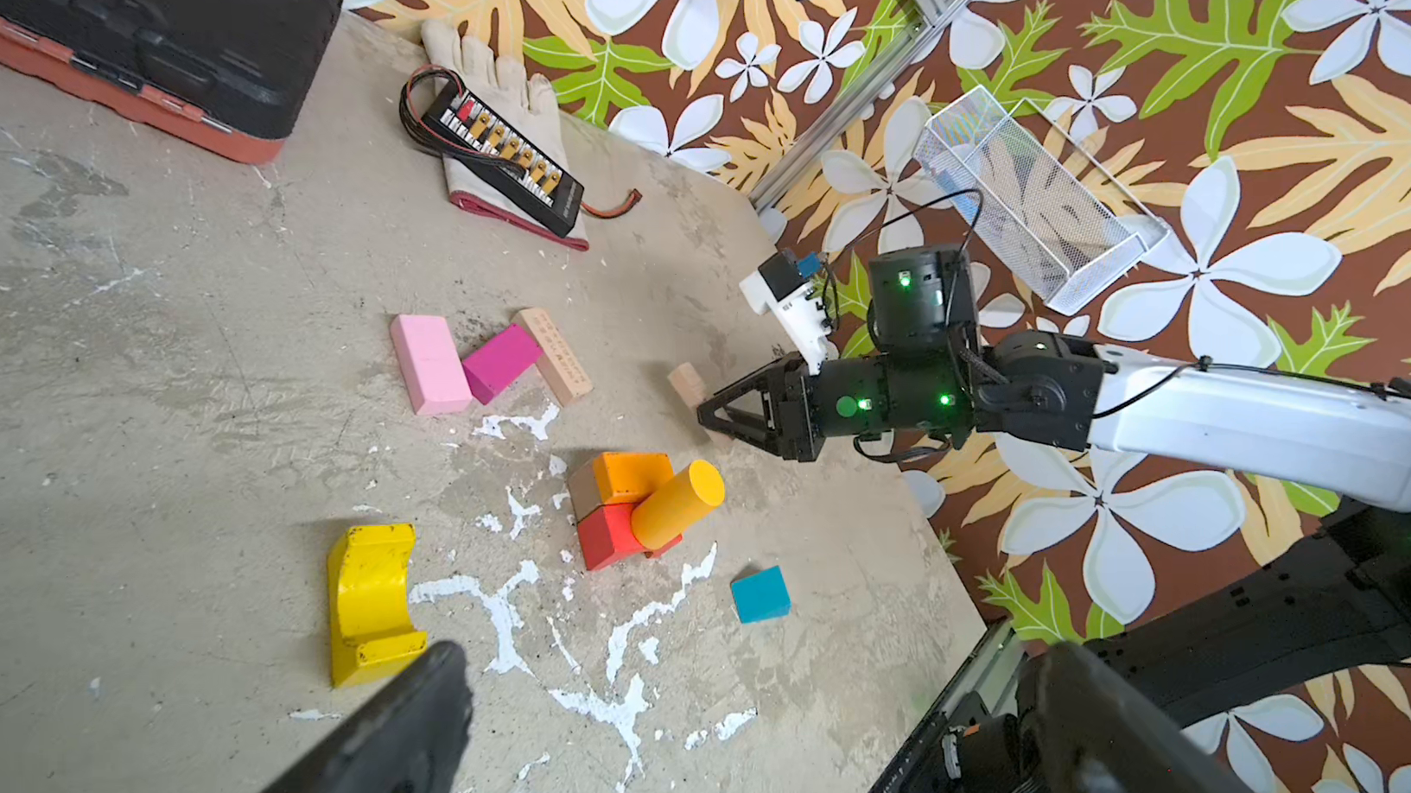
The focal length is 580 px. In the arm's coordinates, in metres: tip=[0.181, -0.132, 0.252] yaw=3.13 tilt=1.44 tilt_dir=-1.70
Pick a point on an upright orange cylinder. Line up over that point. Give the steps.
Upright orange cylinder: at (678, 503)
Where the gripper would land: below the picture
Offset right in the picture ≈ 0.093 m
Offset up in the picture ≈ 0.184 m
Picture right, in the arm's axes = (cos(yaw), sin(yaw)) = (cos(3.13), sin(3.13)) = (-1.000, 0.012)
Picture up, in the arm's axes = (-sin(yaw), cos(yaw)) = (-0.012, -1.000)
Move = offset right * picture right + offset up * picture up = 0.093 * (-1.000, 0.012) + 0.184 * (-0.012, -1.000) = (-0.095, -0.183) m
New position = tip + move = (0.181, -0.132) + (-0.095, -0.183) = (0.086, -0.315) m
Distance to move = sqrt((-0.095)^2 + (-0.183)^2) = 0.206 m
Lined up before moving (within 0.02 m)? 0.206 >= 0.02, so no
